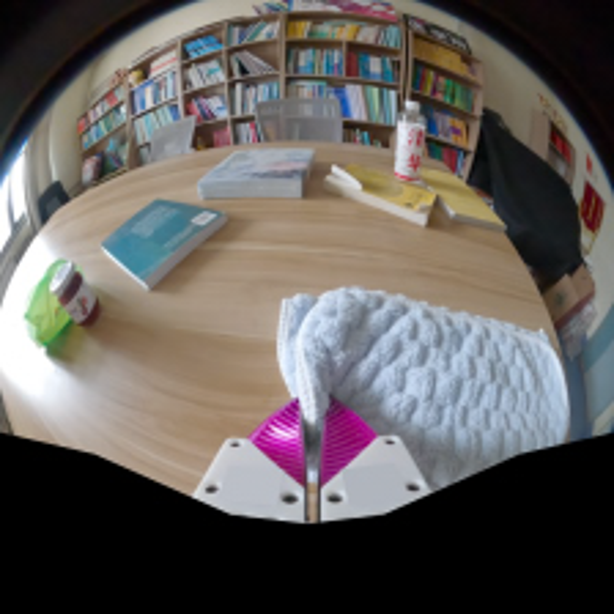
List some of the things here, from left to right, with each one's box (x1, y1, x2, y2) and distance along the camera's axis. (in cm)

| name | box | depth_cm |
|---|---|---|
| teal book | [101, 200, 228, 291] | 33.0 |
| grey chair | [148, 115, 195, 162] | 129.7 |
| thick grey book | [197, 148, 315, 200] | 40.6 |
| grey chair | [255, 99, 343, 143] | 92.1 |
| wooden bookshelf | [282, 11, 406, 148] | 136.2 |
| yellow book | [323, 164, 436, 228] | 40.0 |
| plastic bottle | [395, 101, 428, 181] | 34.3 |
| yellow book | [419, 167, 504, 230] | 41.9 |

